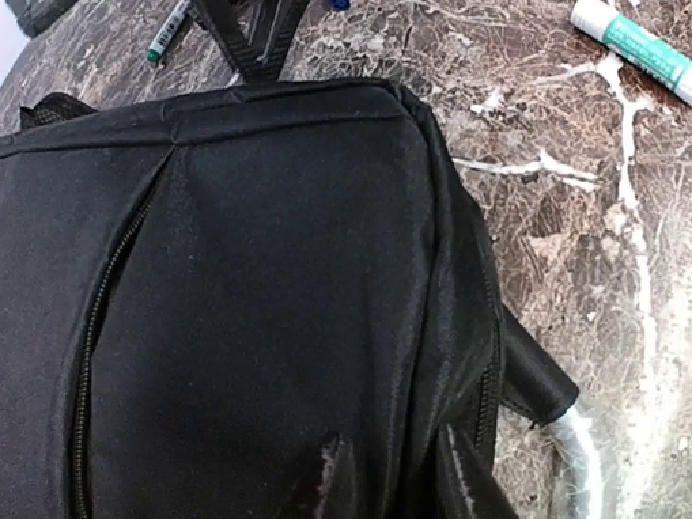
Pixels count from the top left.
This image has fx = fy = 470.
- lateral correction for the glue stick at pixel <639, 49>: right 0.125m
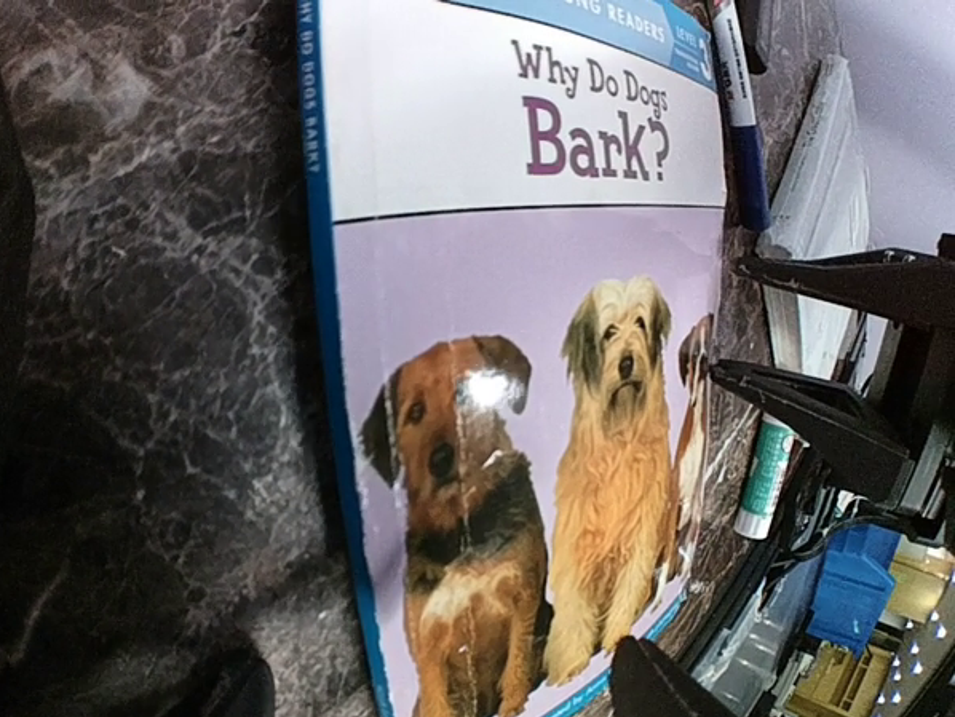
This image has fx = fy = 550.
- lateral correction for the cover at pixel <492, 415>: right 0.010m
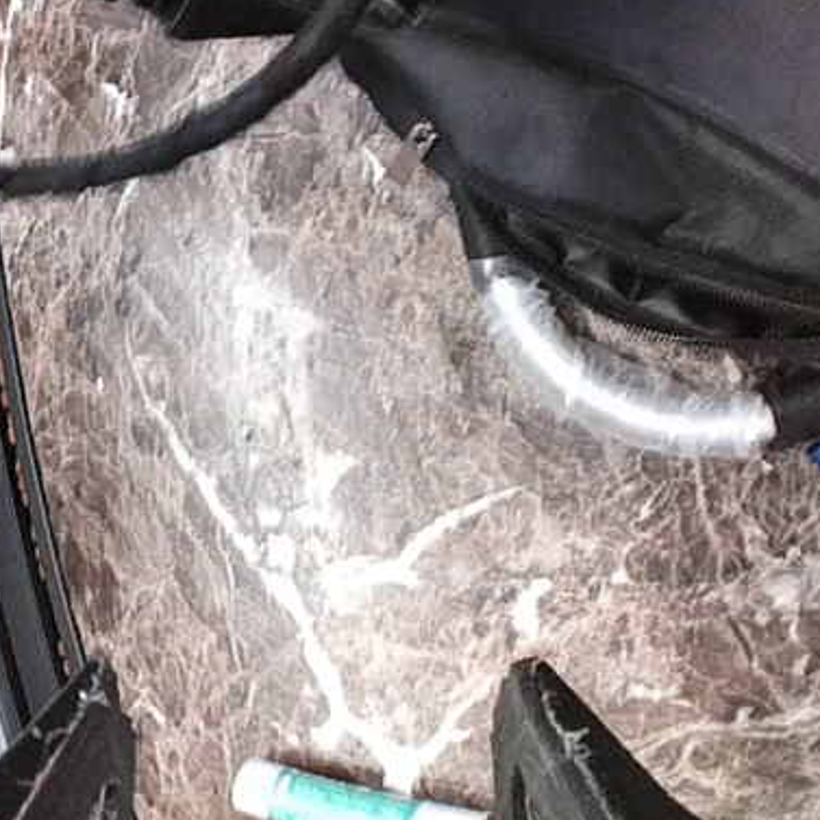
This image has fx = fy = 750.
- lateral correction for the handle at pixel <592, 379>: right 0.081m
